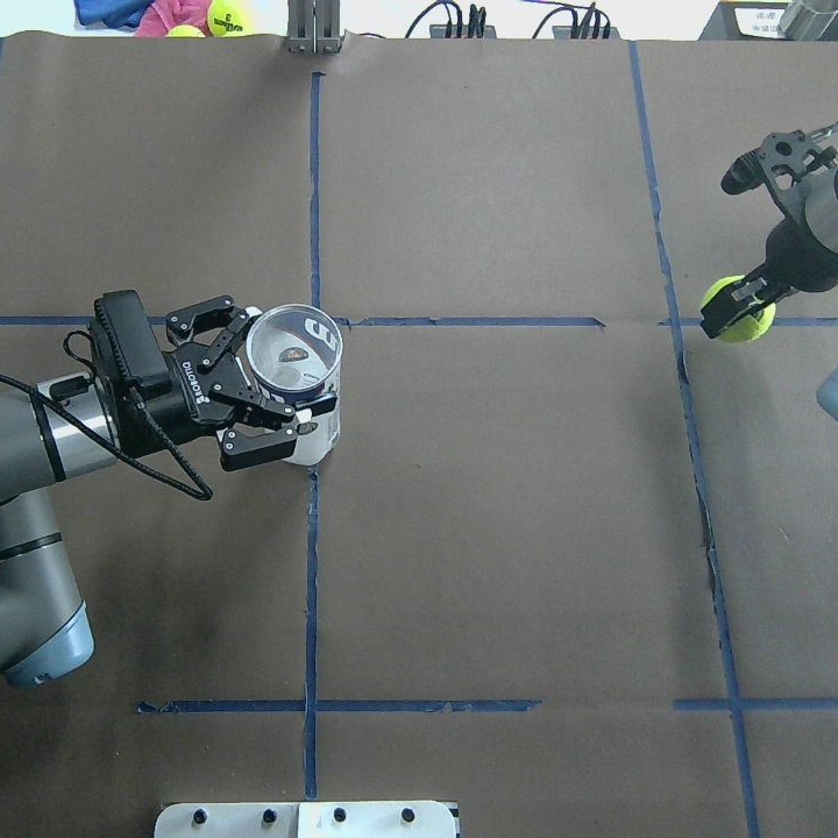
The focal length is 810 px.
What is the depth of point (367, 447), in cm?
85.1
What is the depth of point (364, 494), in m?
0.830
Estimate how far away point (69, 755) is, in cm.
73.7
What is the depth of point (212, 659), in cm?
76.9
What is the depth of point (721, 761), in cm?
73.9
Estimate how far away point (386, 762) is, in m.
0.740
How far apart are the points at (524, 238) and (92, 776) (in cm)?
71.8
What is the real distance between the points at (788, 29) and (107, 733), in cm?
118.8
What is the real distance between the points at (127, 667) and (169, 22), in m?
0.887
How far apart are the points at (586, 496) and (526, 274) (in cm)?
26.4
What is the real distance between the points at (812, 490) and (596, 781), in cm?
37.0
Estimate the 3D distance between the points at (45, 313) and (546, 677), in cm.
64.3
